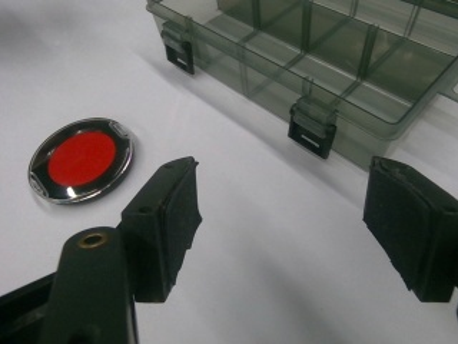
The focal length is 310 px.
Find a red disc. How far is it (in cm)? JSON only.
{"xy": [82, 159], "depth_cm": 18.3}
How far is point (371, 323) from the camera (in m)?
0.13
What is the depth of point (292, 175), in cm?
17.5
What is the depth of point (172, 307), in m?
0.14
